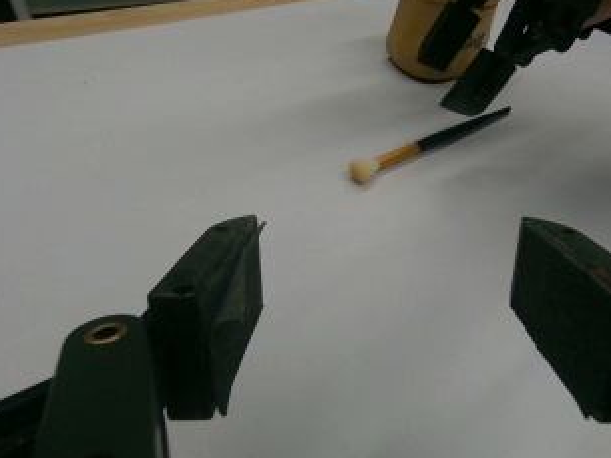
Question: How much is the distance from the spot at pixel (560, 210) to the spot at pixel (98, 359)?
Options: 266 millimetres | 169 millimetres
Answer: 266 millimetres

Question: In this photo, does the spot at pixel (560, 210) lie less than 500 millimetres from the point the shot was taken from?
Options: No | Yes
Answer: Yes

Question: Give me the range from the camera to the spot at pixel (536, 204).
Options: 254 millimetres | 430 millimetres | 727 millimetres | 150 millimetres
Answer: 254 millimetres

